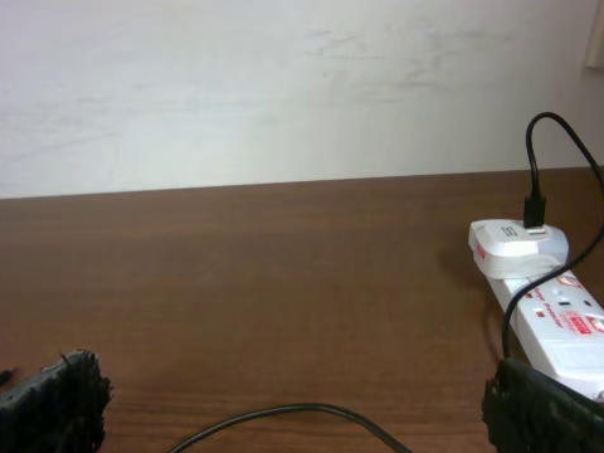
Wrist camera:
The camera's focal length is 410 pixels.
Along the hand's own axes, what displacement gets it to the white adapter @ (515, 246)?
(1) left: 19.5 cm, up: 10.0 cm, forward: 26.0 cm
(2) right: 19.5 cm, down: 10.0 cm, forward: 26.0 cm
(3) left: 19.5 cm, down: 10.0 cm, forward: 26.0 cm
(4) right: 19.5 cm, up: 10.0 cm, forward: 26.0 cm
(2) right: 19.5 cm, down: 10.0 cm, forward: 26.0 cm
